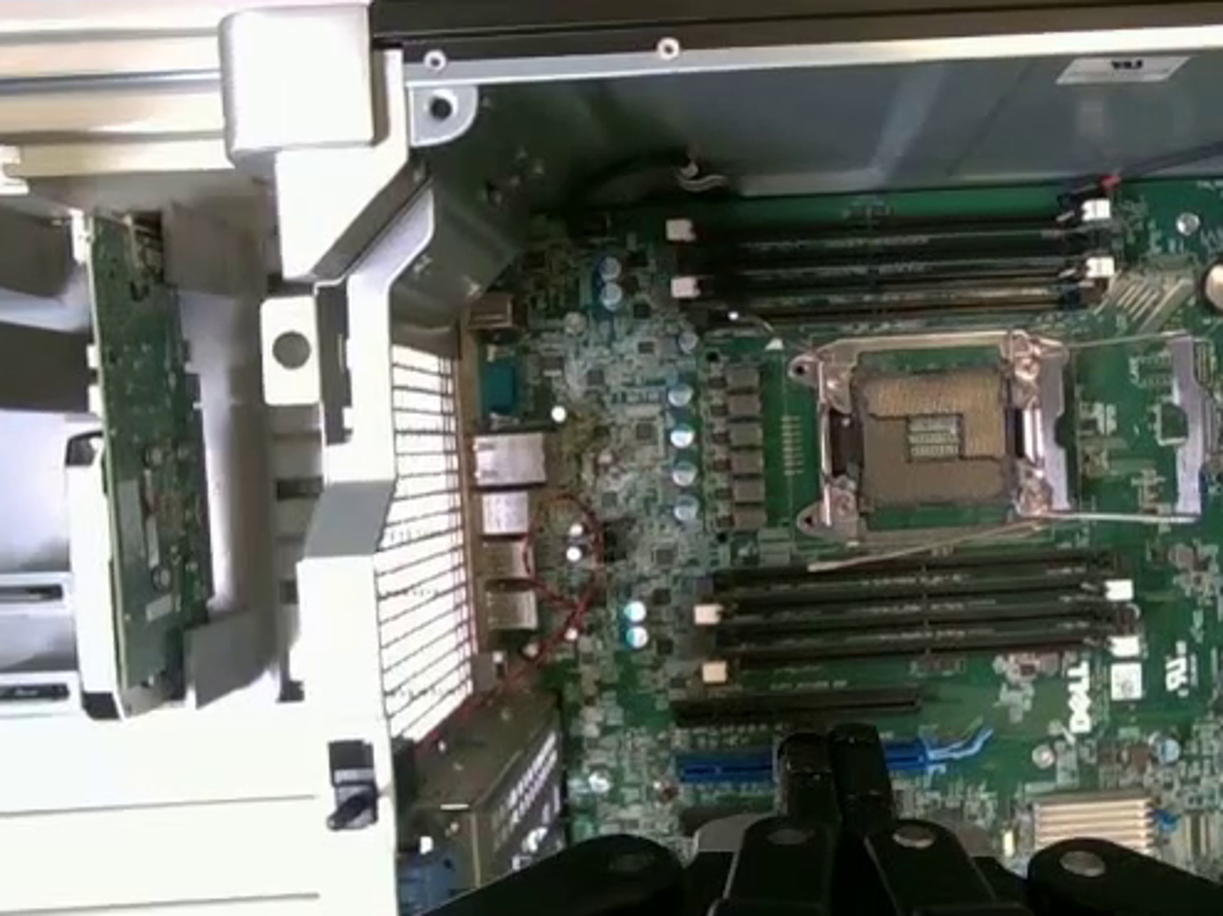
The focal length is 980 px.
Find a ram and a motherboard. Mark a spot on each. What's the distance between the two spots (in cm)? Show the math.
Ram: pixel (149, 456), depth ~ 31.6 cm
Motherboard: pixel (1152, 699), depth ~ 36.1 cm
Gap across the image ~ 35.7 cm
Depth gap = 36.1 - 31.6 = 4.5 cm
Distance = sqrt(gap across the image**2 + depth gap**2) = sqrt(35.7**2 + 4.5**2) = 36.0 cm
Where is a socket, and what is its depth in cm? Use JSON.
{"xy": [939, 434], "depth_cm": 35.7}
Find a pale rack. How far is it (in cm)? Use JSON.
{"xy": [186, 763], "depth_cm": 37.9}
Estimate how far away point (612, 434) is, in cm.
35.9
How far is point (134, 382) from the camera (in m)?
0.311
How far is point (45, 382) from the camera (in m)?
0.340
